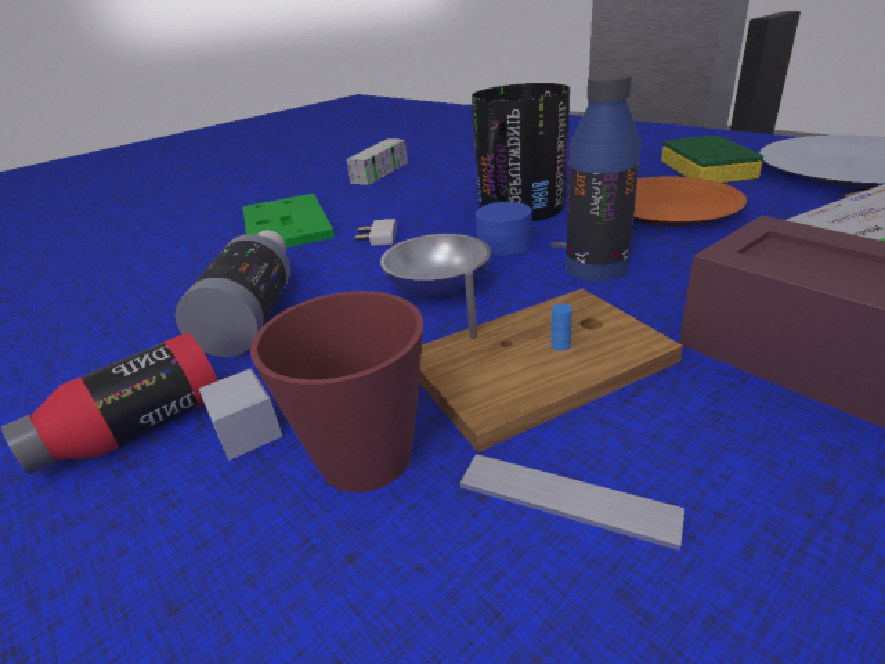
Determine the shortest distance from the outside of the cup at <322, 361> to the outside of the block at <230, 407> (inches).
0.9
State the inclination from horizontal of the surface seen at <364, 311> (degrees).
81
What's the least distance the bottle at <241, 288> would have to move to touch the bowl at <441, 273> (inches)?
3.2
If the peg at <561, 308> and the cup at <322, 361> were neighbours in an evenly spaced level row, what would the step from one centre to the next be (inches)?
5.6
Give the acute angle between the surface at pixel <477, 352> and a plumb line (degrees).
90
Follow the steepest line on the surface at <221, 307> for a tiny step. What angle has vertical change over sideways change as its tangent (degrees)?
90
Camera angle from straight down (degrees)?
58
